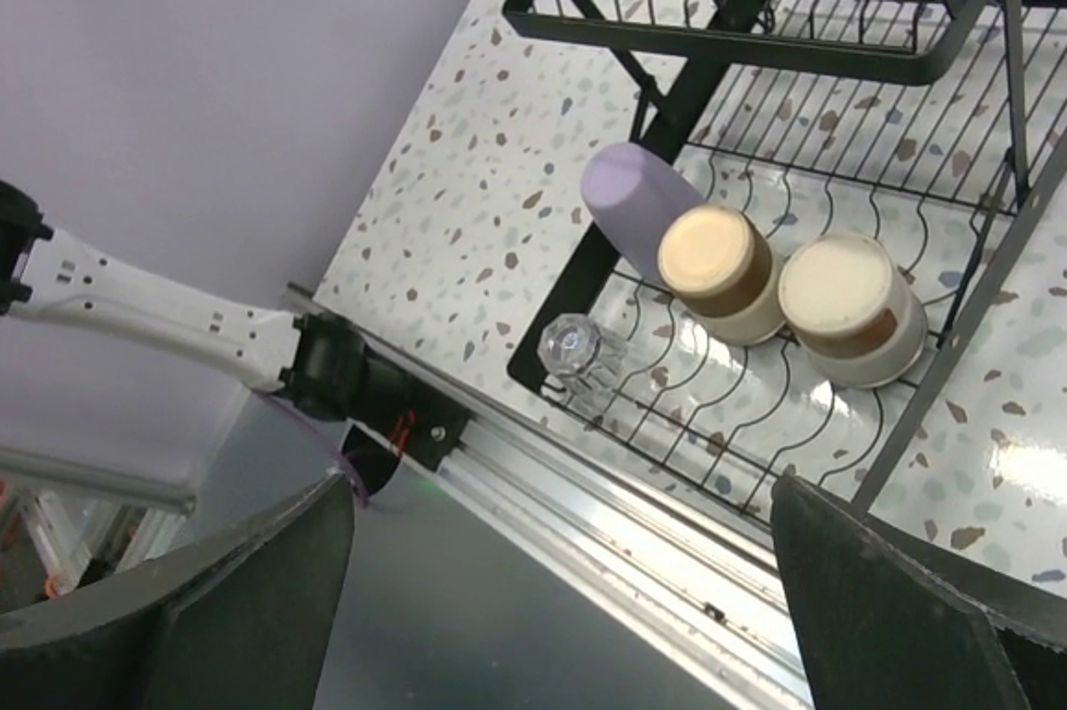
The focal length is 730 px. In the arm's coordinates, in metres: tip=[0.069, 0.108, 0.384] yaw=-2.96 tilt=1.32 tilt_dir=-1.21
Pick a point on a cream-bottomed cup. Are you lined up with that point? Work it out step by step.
Cream-bottomed cup: pixel (719, 264)
Where the gripper would land, going straight down: (905, 628)
Offset right in the picture ≈ -0.056 m
Offset up in the picture ≈ 0.216 m
Picture right, in the arm's axes = (cos(yaw), sin(yaw)) = (cos(-2.96), sin(-2.96)) = (-0.984, -0.181)
Picture up, in the arm's axes = (-sin(yaw), cos(yaw)) = (0.181, -0.984)
Move = offset right × picture right + offset up × picture up = -0.056 × (-0.984, -0.181) + 0.216 × (0.181, -0.984) = (0.094, -0.202) m
Goal = tip + move = (0.069, 0.108) + (0.094, -0.202) = (0.163, -0.094) m
Distance to move = √(0.094² + (-0.202)²) = 0.223 m
Lined up (within 0.02 m)? 0.223 ≥ 0.02, so no
